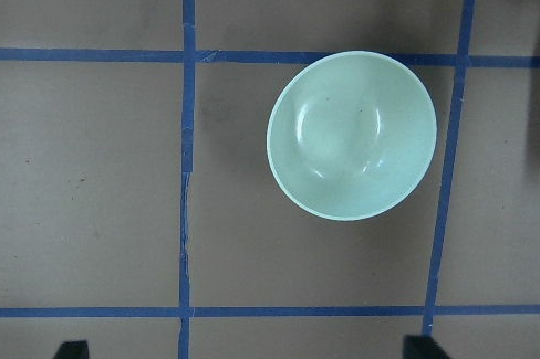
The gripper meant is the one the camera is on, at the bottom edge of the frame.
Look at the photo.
I need to center on the green bowl seen at (351,134). Shift left or right? -> Looks like right.
How much further along its pointing direction must the tool tip go to reach the level of the green bowl seen at (351,134)? -> It's 30 cm.
